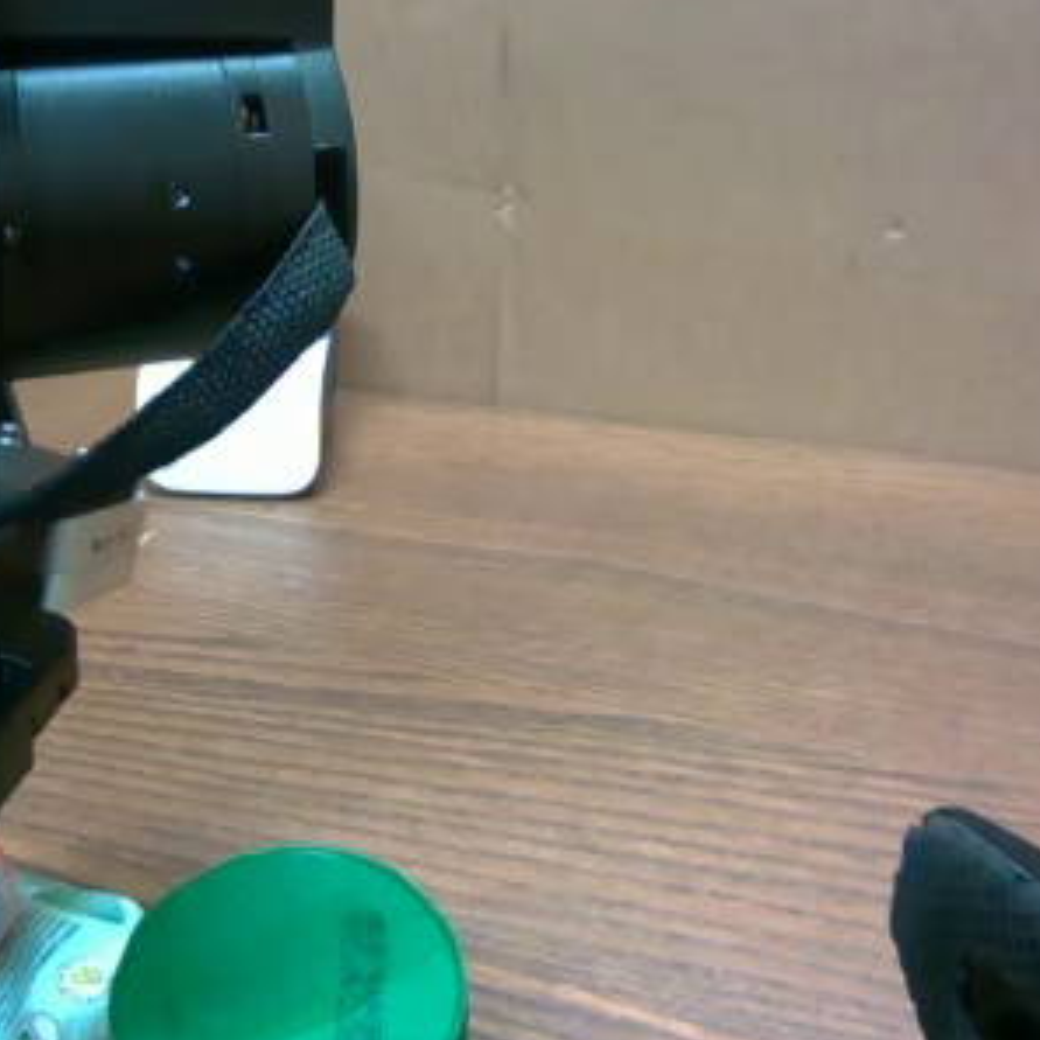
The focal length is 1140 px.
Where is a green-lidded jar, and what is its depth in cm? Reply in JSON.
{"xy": [292, 978], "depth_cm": 20.6}
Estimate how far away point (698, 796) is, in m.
0.362
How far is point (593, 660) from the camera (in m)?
0.430
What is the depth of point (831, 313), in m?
0.567
